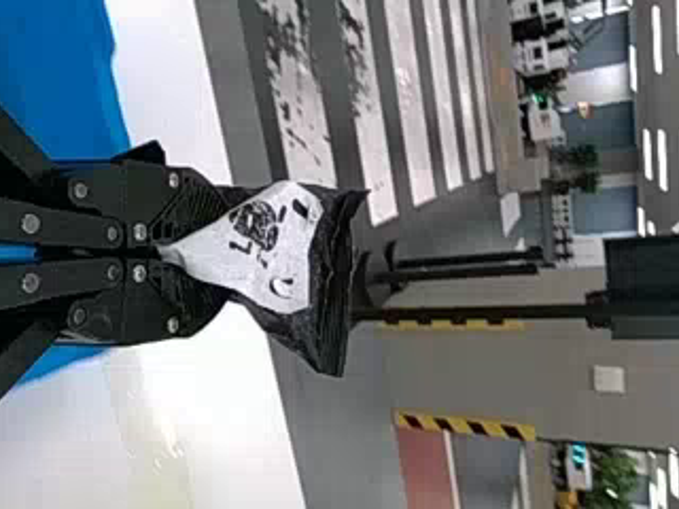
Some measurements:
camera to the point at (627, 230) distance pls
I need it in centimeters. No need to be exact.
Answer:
About 1098 cm
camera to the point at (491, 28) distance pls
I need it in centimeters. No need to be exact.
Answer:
About 636 cm
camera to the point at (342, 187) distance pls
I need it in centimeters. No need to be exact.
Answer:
About 238 cm
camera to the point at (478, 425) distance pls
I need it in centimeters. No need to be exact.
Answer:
About 247 cm
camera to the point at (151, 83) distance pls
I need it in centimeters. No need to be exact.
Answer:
About 46 cm
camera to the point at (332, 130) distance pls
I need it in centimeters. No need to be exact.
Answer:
About 232 cm
